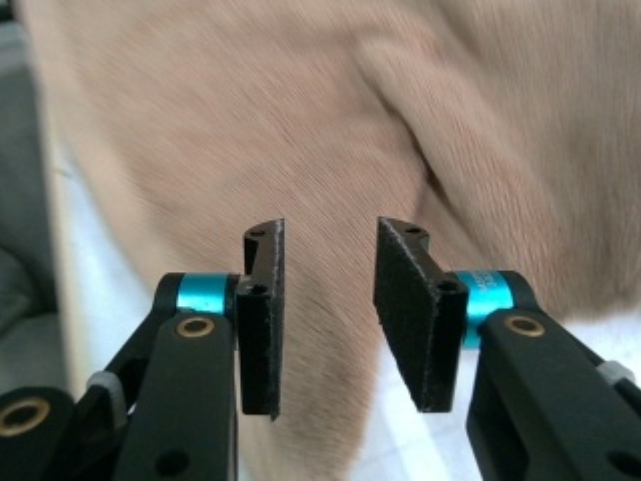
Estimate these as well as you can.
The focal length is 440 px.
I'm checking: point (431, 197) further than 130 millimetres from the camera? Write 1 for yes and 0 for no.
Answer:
1
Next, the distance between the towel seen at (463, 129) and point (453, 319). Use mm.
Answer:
140 millimetres
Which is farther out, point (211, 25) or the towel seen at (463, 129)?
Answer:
Point (211, 25) is the farther one.
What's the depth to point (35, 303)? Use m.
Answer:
It's about 0.289 metres away.
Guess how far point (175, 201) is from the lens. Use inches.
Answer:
Somewhere near 7.3 inches.
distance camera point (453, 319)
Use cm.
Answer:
It's roughly 7.9 centimetres from the lens.
